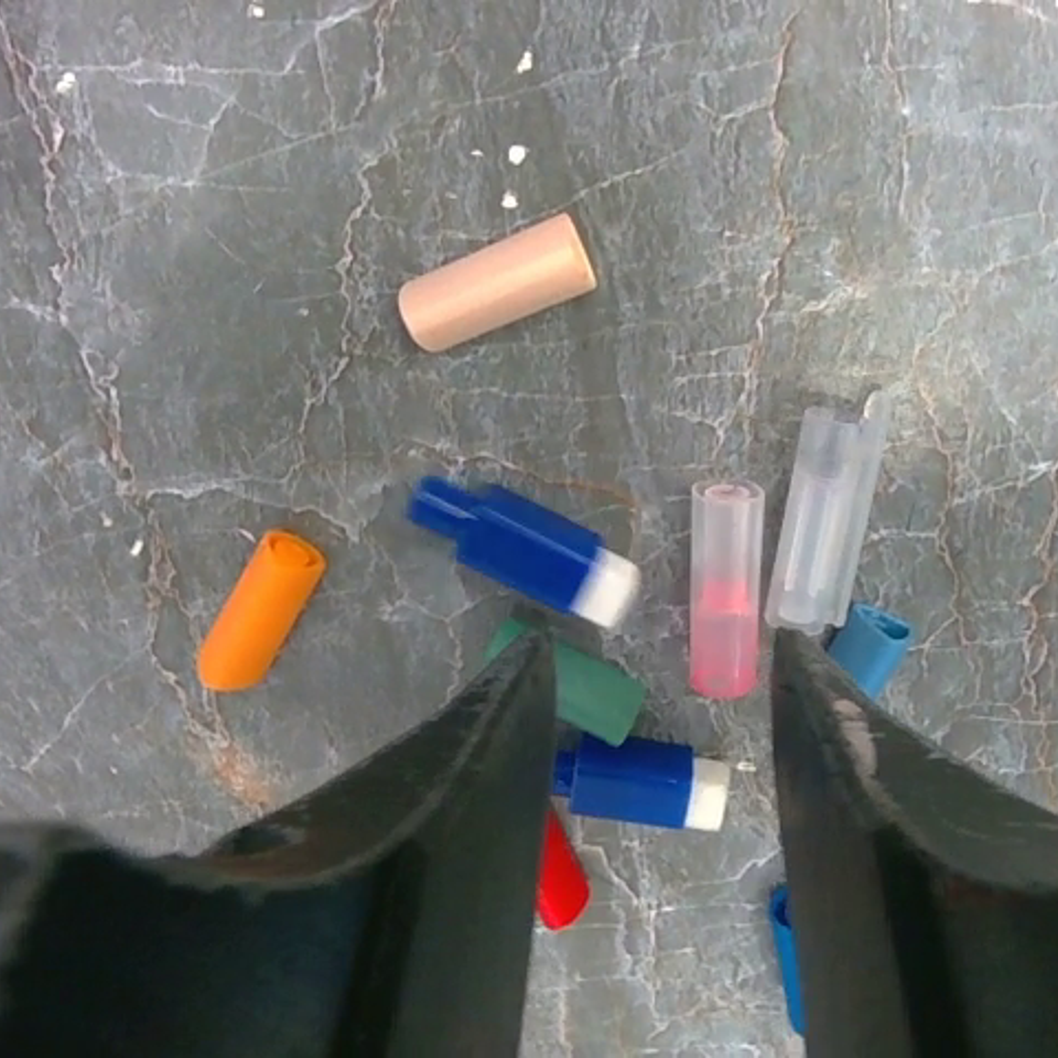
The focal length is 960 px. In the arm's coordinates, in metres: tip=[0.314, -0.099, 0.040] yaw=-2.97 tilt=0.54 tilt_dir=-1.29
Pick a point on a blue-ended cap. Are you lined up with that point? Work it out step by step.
Blue-ended cap: at (869, 644)
Where the gripper would land: (673, 576)
Error right in the image ≈ 0.036 m
Error up in the image ≈ -0.010 m
Image right, in the arm's axes = (cos(yaw), sin(yaw)) = (cos(-2.97), sin(-2.97)) = (-0.985, -0.171)
Image up, in the arm's axes = (-sin(yaw), cos(yaw)) = (0.171, -0.985)
Move = error right * image right + error up * image up = 0.036 * (-0.985, -0.171) + (-0.010) * (0.171, -0.985) = (-0.037, 0.004) m
New position = tip + move = (0.314, -0.099) + (-0.037, 0.004) = (0.277, -0.095) m
Distance to move = sqrt((-0.037)^2 + 0.004^2) = 0.037 m
Lined up (within 0.02 m)? 0.037 >= 0.02, so no
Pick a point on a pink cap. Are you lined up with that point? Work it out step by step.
Pink cap: at (726, 501)
Where the gripper would land: (673, 576)
Error right in the image ≈ 0.010 m
Error up in the image ≈ 0.016 m
Image right, in the arm's axes = (cos(yaw), sin(yaw)) = (cos(-2.97), sin(-2.97)) = (-0.985, -0.171)
Image up, in the arm's axes = (-sin(yaw), cos(yaw)) = (0.171, -0.985)
Move = error right * image right + error up * image up = 0.010 * (-0.985, -0.171) + 0.016 * (0.171, -0.985) = (-0.007, -0.017) m
New position = tip + move = (0.314, -0.099) + (-0.007, -0.017) = (0.307, -0.116) m
Distance to move = sqrt((-0.007)^2 + (-0.017)^2) = 0.018 m
Lined up (within 0.02 m)? 0.018 < 0.02, so yes
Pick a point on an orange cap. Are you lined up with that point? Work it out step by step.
Orange cap: at (285, 567)
Where the gripper would land: (673, 576)
Error right in the image ≈ -0.069 m
Error up in the image ≈ 0.005 m
Image right, in the arm's axes = (cos(yaw), sin(yaw)) = (cos(-2.97), sin(-2.97)) = (-0.985, -0.171)
Image up, in the arm's axes = (-sin(yaw), cos(yaw)) = (0.171, -0.985)
Move = error right * image right + error up * image up = -0.069 * (-0.985, -0.171) + 0.005 * (0.171, -0.985) = (0.069, 0.007) m
New position = tip + move = (0.314, -0.099) + (0.069, 0.007) = (0.383, -0.092) m
Distance to move = sqrt(0.069^2 + 0.007^2) = 0.069 m
Lined up (within 0.02 m)? 0.069 >= 0.02, so no
